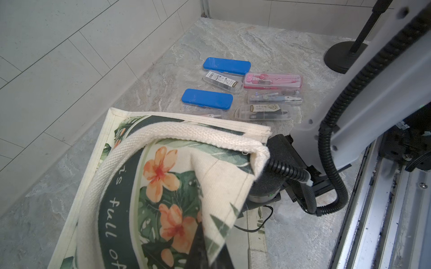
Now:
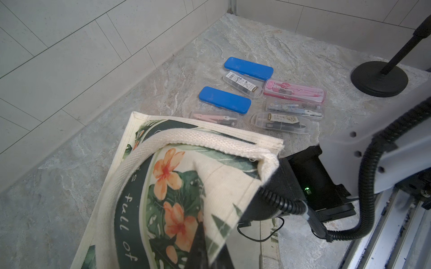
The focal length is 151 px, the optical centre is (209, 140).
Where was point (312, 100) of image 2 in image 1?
[291, 87]
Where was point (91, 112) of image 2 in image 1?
[76, 131]
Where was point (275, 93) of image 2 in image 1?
[255, 85]
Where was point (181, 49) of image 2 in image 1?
[160, 57]
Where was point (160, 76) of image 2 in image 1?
[142, 86]
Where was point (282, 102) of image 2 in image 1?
[262, 92]
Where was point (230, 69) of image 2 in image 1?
[210, 69]
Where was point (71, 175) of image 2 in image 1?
[60, 197]
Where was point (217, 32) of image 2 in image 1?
[193, 36]
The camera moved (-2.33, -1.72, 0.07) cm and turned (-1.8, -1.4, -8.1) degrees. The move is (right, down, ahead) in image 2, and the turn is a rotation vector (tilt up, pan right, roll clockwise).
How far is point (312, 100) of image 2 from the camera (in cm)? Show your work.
Same point in image 1: (291, 87)
Lens distortion: small
Without the rotation = (291, 87) rotated by (1.8, 1.4, 8.1) degrees = (304, 94)
Parallax in x = 304 - 312 = -8 px, too small to triangulate
Depth: about 40.4 cm
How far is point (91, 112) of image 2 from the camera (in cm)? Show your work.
Same point in image 1: (76, 131)
Lens distortion: small
Without the rotation = (76, 131) rotated by (1.8, 1.4, 8.1) degrees = (85, 108)
Parallax in x = 85 - 91 = -6 px, too small to triangulate
Depth: about 51.7 cm
